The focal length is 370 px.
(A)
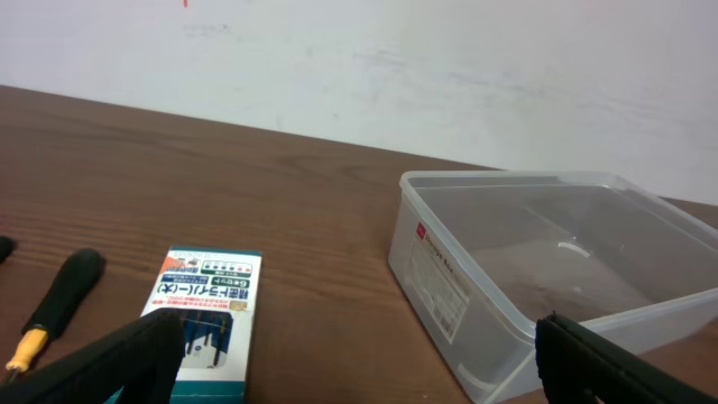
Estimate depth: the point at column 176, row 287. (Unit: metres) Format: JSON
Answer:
{"estimate_m": 0.268}
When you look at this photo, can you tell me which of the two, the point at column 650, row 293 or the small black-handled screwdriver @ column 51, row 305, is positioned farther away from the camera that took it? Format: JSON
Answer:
{"estimate": "point at column 650, row 293"}
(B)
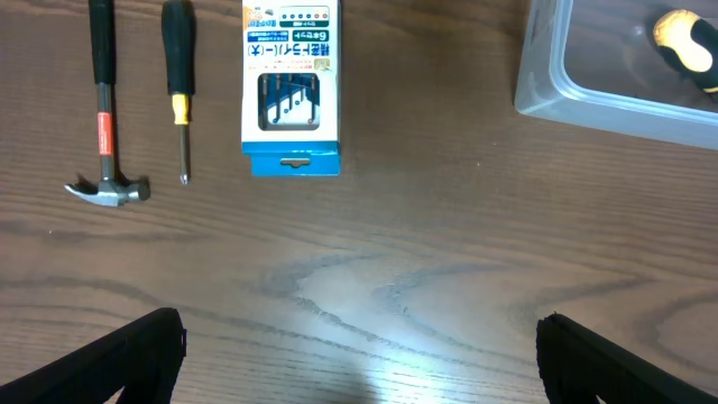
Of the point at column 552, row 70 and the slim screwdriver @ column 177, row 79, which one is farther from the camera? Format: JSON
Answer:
{"estimate": "slim screwdriver @ column 177, row 79"}
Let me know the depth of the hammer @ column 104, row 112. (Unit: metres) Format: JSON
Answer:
{"estimate_m": 0.306}
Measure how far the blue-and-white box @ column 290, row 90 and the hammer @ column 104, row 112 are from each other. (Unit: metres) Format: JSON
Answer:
{"estimate_m": 0.162}
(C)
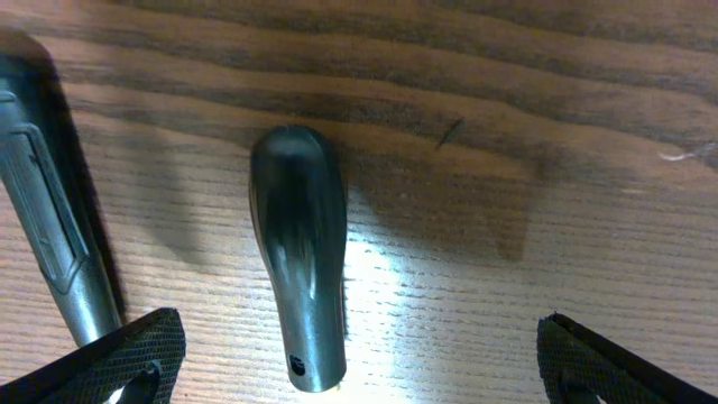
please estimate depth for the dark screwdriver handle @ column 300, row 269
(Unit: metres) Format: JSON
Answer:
{"estimate_m": 0.093}
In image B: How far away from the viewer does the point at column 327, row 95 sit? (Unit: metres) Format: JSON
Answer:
{"estimate_m": 0.282}
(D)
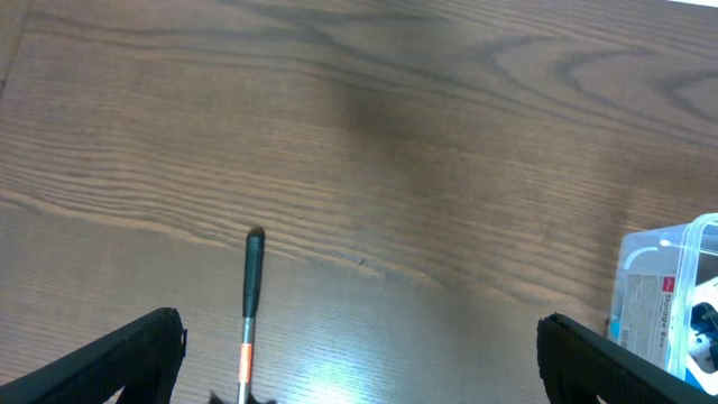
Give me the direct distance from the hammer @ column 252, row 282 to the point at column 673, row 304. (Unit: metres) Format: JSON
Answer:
{"estimate_m": 0.353}
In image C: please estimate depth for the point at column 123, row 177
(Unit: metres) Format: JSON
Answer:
{"estimate_m": 0.104}
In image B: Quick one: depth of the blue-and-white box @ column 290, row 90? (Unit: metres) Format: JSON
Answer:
{"estimate_m": 0.292}
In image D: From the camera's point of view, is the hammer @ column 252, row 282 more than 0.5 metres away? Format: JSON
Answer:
{"estimate": false}
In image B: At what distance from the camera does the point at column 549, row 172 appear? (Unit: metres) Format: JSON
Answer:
{"estimate_m": 0.295}
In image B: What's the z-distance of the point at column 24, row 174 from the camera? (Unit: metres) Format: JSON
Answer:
{"estimate_m": 0.322}
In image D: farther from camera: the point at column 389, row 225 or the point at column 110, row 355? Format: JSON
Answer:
{"estimate": "point at column 389, row 225"}
